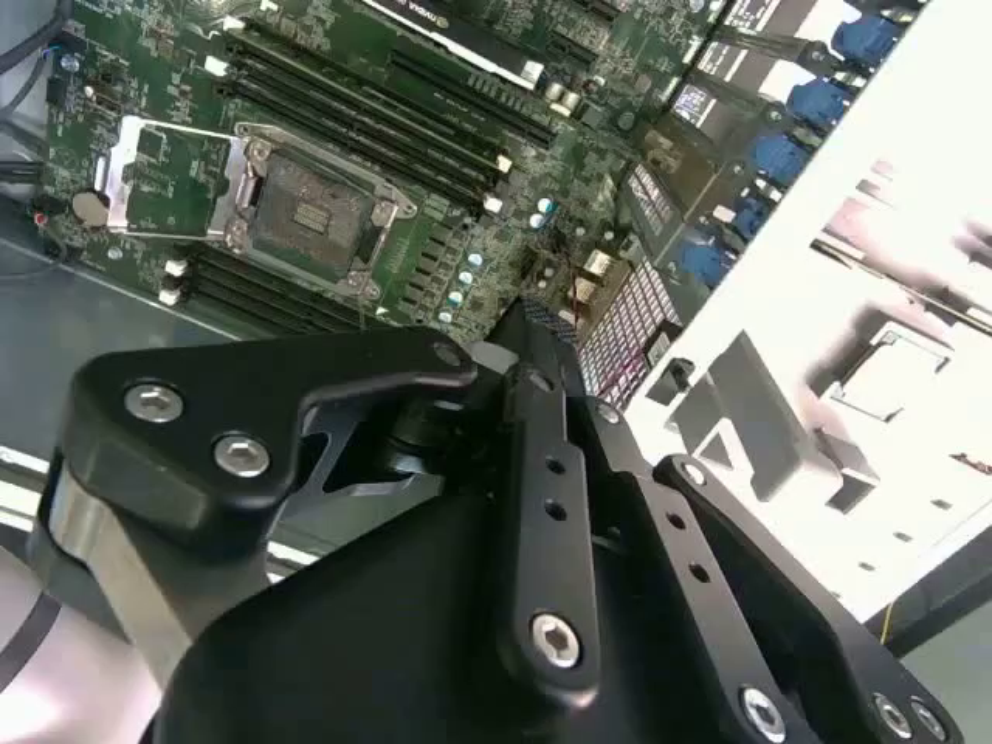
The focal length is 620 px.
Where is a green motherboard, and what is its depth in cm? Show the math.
Location: (287, 166)
Endpoints: (47, 171), (625, 171)
Span in the image = 625 - 47 = 578 px
Actual span ≈ 31.8 cm
Distance = focal length · actual span / span in the image = 620 · 31.8 / 578 = 34.1 cm
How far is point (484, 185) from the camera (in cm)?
32.7
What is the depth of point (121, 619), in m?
0.070
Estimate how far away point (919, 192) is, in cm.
33.6
